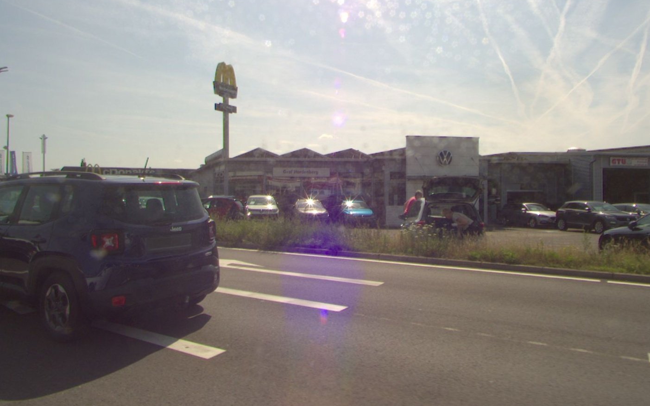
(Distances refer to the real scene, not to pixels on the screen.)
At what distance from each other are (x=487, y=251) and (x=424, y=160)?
18001mm

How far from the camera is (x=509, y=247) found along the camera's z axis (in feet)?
27.9

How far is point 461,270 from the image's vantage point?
26.3ft

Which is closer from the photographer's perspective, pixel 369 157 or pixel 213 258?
pixel 213 258

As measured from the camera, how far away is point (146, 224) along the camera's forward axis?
14.4 ft

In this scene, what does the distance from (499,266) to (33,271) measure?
690 cm

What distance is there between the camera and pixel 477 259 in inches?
330

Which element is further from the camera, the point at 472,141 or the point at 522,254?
the point at 472,141

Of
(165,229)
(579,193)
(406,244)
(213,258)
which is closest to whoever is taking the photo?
(165,229)

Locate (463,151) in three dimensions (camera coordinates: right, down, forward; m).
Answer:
(8.06, -2.90, 26.43)

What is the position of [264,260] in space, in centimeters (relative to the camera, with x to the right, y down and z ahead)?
(-120, 111, 917)

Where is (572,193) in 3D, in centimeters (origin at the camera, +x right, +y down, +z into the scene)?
(1637, -59, 3001)

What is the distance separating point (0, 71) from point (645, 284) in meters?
32.9

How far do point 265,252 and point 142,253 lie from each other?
594 cm

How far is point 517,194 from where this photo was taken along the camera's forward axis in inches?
1416

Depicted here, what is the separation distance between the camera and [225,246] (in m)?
5.24

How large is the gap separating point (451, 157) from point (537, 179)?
898cm

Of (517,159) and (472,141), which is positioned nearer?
(472,141)

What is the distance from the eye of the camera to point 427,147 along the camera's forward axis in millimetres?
26070

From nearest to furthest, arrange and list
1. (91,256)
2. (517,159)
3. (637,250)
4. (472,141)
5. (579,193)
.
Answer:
(91,256) < (637,250) < (472,141) < (579,193) < (517,159)

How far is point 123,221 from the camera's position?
4266 millimetres

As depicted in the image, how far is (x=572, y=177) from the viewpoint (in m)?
29.9

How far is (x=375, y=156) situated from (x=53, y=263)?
28883 millimetres
